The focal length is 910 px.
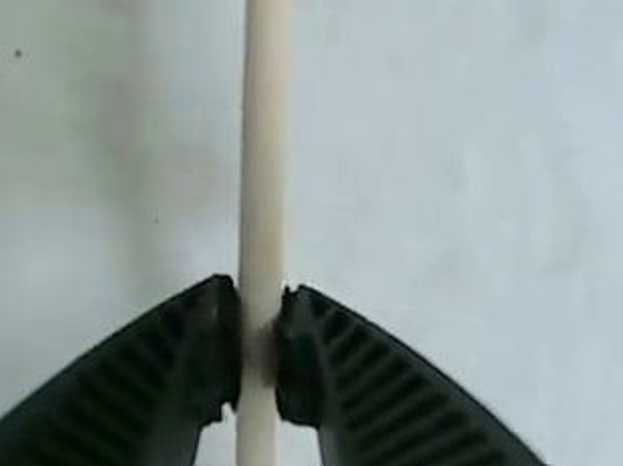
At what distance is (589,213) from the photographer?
0.21 metres

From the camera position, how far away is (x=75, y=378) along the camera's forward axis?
0.11m

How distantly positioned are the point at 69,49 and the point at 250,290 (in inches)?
2.13

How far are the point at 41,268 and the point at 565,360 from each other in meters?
0.13

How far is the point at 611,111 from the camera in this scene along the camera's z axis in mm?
204

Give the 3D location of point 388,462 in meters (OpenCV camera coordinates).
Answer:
(0.008, 0.024, 0.097)

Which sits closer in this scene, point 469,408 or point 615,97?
point 469,408

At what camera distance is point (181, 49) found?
0.16m

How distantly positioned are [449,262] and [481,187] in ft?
0.06

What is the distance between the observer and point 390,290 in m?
0.20

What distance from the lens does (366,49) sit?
7.26 inches

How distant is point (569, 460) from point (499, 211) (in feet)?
0.26

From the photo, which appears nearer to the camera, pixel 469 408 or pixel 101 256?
pixel 469 408

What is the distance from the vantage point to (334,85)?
187 mm

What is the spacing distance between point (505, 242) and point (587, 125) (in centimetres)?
3.2

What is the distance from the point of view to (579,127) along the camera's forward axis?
0.20 m

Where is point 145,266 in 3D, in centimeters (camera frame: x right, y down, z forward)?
(-3.1, 0.6, 17.1)

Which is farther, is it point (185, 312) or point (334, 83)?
point (334, 83)

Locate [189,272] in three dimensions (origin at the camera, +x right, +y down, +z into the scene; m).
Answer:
(-0.023, 0.008, 0.176)

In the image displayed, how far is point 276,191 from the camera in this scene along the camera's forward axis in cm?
13.2
